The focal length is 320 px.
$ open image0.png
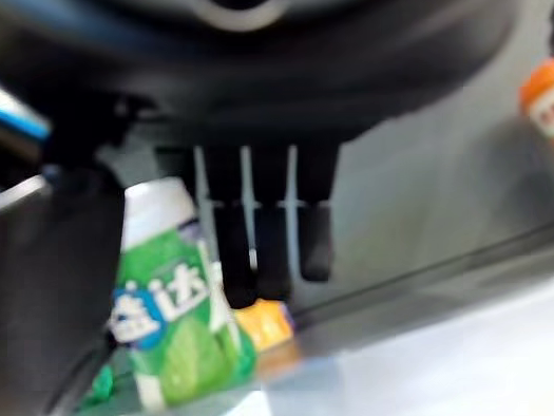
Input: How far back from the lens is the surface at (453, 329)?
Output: 0.082m.
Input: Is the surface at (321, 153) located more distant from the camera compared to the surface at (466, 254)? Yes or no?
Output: No.
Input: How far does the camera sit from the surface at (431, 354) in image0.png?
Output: 0.068m.
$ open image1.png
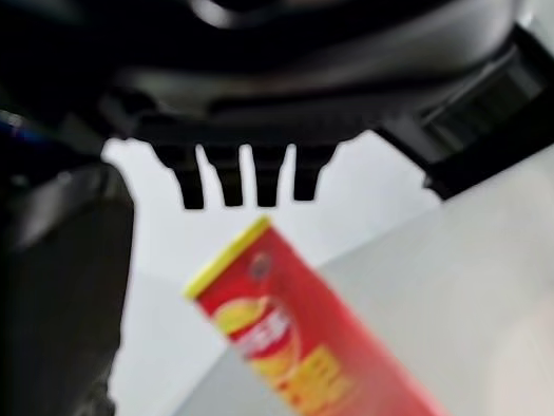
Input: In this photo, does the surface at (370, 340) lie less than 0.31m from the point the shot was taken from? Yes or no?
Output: Yes.
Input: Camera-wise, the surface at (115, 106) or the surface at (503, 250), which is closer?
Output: The surface at (115, 106).
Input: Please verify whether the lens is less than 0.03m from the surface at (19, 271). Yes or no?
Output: No.
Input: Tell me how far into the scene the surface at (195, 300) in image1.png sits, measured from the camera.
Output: 0.161m.
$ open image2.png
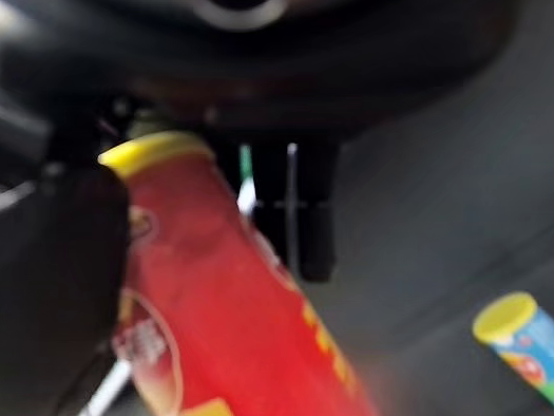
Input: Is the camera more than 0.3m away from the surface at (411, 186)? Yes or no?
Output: Yes.
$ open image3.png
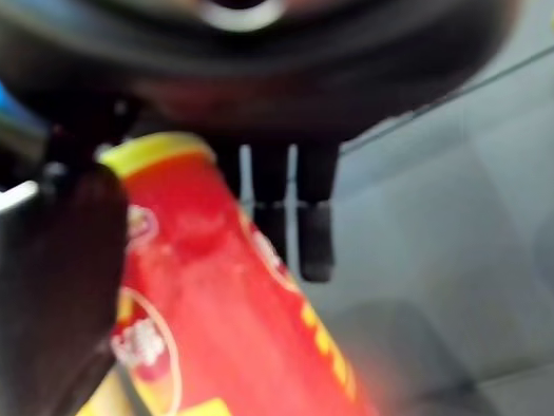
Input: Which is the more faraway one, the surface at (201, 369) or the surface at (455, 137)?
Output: The surface at (455, 137).
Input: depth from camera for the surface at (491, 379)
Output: 0.205m.
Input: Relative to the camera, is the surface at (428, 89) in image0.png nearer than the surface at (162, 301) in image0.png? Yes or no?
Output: Yes.
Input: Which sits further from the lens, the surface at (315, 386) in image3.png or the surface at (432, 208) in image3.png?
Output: The surface at (432, 208) in image3.png.
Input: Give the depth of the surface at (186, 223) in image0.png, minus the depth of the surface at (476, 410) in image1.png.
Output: -0.121m.
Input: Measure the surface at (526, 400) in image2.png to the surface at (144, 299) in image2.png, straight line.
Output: 0.601m.
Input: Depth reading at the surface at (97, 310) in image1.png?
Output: 0.068m.
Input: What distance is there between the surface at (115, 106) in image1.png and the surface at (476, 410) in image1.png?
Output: 0.275m.
